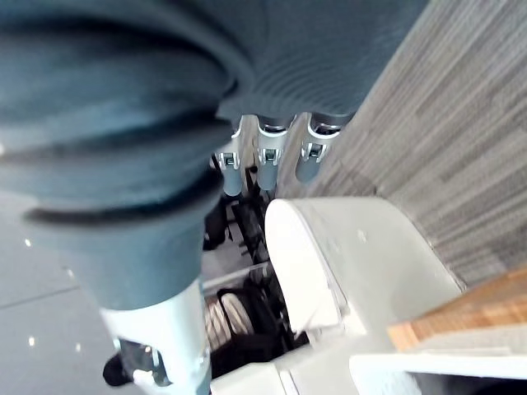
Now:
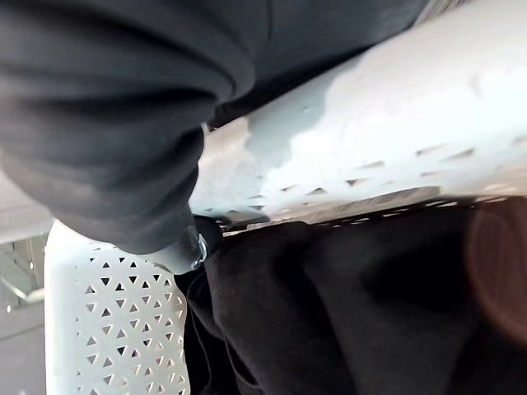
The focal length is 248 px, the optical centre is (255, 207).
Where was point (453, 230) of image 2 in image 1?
out of view
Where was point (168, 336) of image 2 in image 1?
out of view
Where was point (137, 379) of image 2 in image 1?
out of view
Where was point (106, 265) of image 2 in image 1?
out of view
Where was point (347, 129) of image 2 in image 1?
out of view
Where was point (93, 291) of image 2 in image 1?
out of view
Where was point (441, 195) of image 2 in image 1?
out of view
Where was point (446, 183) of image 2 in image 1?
out of view
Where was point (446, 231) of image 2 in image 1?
out of view
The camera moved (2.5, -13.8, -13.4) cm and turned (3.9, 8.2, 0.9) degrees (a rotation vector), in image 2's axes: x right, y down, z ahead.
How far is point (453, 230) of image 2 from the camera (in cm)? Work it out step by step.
Match in image 1: out of view, so can't triangulate
Estimated depth ~ 11.3 cm
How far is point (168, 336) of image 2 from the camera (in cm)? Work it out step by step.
Match in image 1: out of view, so can't triangulate
Estimated depth ~ 17.6 cm
